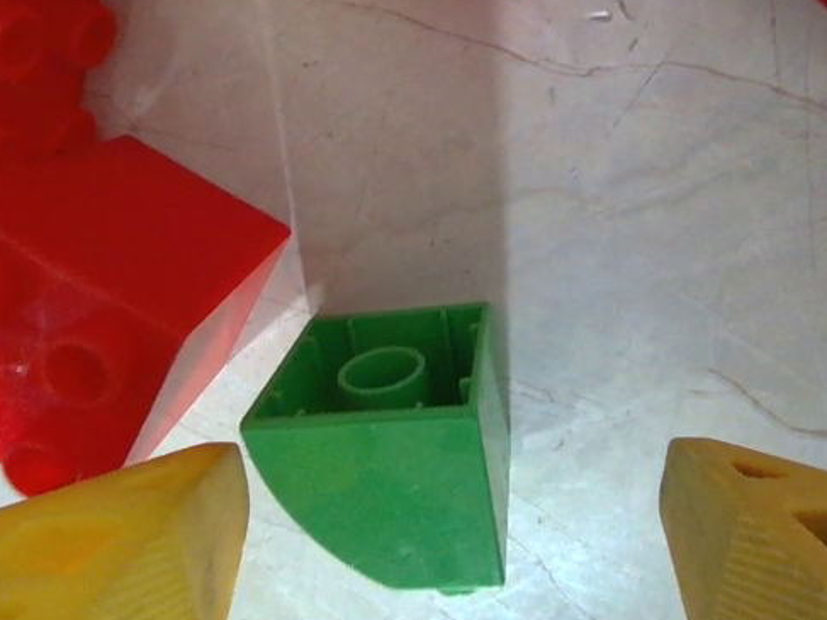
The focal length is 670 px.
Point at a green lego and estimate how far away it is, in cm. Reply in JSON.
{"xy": [389, 452], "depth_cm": 8.5}
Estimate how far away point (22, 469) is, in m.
0.081
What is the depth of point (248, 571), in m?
0.137
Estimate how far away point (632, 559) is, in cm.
12.4
